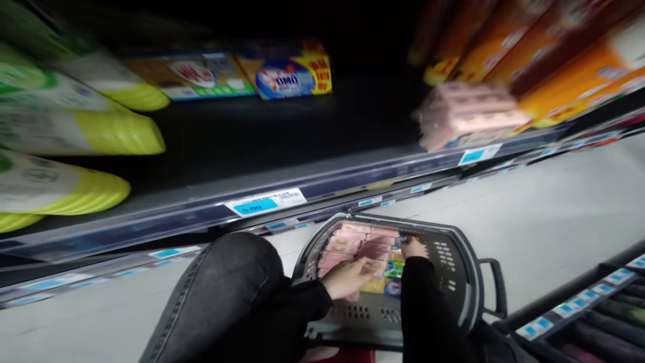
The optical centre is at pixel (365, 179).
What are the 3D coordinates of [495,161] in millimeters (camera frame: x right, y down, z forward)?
(400, -75, 498)

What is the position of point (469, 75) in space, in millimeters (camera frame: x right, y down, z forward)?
(166, -220, 258)

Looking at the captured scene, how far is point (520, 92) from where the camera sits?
0.219 metres

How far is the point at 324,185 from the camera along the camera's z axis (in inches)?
8.32

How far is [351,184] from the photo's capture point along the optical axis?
0.228 metres

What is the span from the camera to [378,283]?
59.4 cm

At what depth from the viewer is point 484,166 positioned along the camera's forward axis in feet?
1.716

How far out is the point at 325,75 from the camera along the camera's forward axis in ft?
0.781

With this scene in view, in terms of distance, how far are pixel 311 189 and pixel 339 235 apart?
1.508ft

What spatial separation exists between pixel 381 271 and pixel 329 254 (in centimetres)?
19.4

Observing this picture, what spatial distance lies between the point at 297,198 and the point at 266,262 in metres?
0.222

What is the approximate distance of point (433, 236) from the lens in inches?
23.61

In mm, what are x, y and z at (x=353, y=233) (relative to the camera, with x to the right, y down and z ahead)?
(-45, 260, 602)

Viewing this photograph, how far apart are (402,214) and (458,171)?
53.0 centimetres

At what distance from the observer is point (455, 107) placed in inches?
7.50

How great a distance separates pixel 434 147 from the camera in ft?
0.743

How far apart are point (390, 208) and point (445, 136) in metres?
0.820

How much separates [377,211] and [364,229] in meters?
0.340
